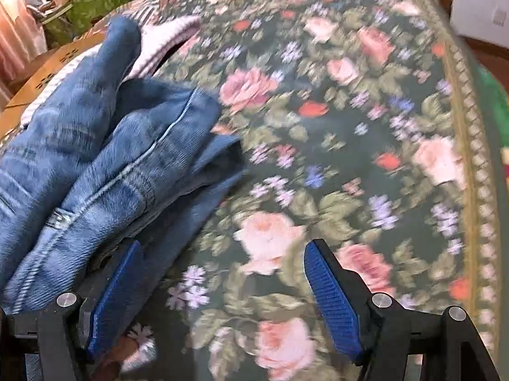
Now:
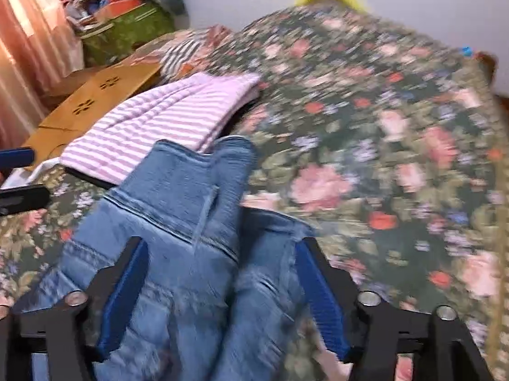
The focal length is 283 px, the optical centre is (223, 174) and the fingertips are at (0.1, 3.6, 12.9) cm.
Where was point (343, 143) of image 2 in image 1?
[269, 48]
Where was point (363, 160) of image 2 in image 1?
[289, 60]
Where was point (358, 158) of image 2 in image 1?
[285, 58]
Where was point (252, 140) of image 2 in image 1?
[184, 64]
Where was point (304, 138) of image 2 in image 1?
[230, 49]
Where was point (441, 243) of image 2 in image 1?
[385, 129]
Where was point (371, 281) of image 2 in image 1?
[303, 164]
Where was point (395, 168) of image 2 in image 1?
[325, 65]
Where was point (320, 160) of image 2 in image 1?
[246, 65]
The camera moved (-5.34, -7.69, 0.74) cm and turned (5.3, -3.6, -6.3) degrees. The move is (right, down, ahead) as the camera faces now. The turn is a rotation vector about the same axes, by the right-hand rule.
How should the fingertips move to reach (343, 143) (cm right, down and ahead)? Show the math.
Match in image 1: (269, 48)
Lens distortion: too large to triangulate
Depth by eye ≈ 31.4 cm
Right of the camera ≈ 14.4 cm
Down from the camera ≈ -3.7 cm
From the fingertips = (right, down, depth) - fingertips = (14.4, -3.7, 31.4) - (0.1, 3.6, 12.9) = (14.3, -7.3, 18.5) cm
Between the fingers? no
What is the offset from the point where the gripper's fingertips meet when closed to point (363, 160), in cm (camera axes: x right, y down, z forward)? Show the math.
Match in image 1: (289, 60)
Lens distortion: too large to triangulate
Depth by eye ≈ 29.9 cm
Right of the camera ≈ 16.2 cm
Down from the camera ≈ -1.6 cm
From the fingertips = (right, down, depth) - fingertips = (16.2, -1.6, 29.9) - (0.1, 3.6, 12.9) = (16.1, -5.2, 17.0) cm
Between the fingers? no
